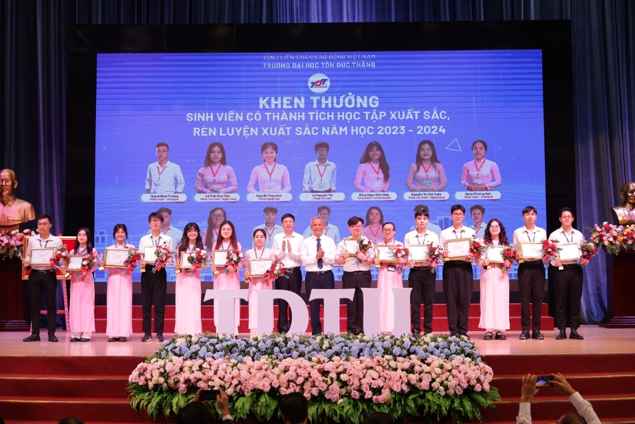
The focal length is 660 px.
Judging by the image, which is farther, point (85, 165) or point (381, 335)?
point (85, 165)

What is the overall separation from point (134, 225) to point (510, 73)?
20.8ft

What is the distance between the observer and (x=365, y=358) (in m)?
5.56

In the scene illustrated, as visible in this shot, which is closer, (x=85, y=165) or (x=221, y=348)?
(x=221, y=348)

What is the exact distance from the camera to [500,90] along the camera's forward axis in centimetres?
1033

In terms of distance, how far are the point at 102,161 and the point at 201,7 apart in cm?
332

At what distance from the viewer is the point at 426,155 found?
10203 millimetres

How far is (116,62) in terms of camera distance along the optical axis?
34.2 feet

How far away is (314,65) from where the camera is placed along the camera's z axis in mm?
10414

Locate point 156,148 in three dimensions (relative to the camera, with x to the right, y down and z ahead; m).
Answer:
(-2.51, -1.00, 10.23)

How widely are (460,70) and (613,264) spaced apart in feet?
12.3

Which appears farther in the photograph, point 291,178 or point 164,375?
point 291,178

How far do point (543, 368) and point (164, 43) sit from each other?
7530 millimetres

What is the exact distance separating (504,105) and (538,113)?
1.84 feet

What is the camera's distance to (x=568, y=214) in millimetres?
8062

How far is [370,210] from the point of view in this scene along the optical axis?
10.1m

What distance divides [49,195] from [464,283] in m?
7.26

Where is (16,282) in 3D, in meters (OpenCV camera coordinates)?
(-4.43, 1.03, 9.65)

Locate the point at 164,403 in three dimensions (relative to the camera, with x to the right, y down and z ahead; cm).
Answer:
(-128, 160, 550)

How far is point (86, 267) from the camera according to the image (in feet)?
26.5

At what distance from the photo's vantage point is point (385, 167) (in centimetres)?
1021
